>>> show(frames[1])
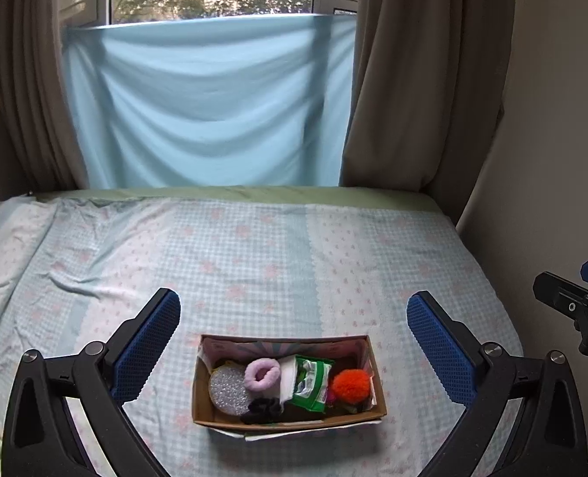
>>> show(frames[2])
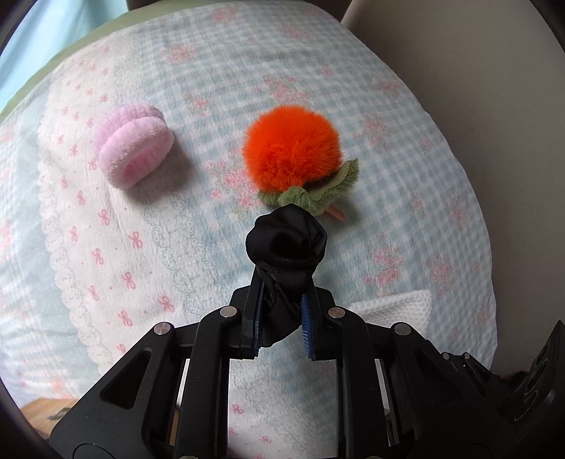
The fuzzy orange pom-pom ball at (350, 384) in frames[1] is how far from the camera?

Approximately 437 mm

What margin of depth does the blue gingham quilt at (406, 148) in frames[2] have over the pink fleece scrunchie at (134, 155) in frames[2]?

Approximately 105 mm

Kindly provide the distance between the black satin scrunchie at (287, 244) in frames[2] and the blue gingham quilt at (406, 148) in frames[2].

Approximately 233 mm

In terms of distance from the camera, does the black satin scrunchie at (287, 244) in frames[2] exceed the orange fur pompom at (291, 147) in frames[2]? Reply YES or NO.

NO

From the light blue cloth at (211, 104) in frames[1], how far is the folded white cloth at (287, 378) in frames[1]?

Approximately 975 mm

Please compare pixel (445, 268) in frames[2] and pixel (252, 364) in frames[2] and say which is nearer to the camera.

Pixel (252, 364) in frames[2]

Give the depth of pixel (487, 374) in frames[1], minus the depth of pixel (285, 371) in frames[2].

-101 mm

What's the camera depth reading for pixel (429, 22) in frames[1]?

Approximately 539 mm

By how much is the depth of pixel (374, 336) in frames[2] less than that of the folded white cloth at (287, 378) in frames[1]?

375 mm

